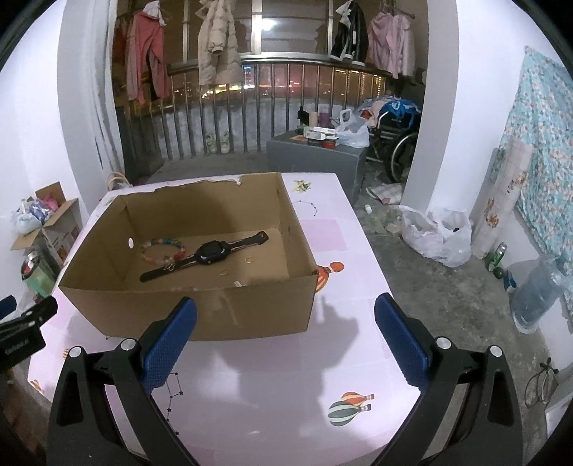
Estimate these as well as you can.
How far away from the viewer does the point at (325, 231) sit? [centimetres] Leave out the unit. 40.8
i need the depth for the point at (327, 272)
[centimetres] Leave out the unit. 32.9
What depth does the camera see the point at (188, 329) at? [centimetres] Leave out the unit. 9.4
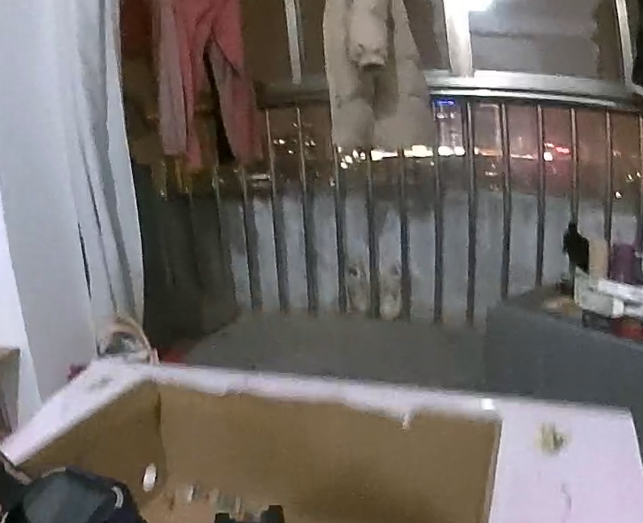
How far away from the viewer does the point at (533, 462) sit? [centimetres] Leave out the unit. 47.9
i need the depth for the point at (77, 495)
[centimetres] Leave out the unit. 15.6
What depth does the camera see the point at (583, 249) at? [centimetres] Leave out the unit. 159.7
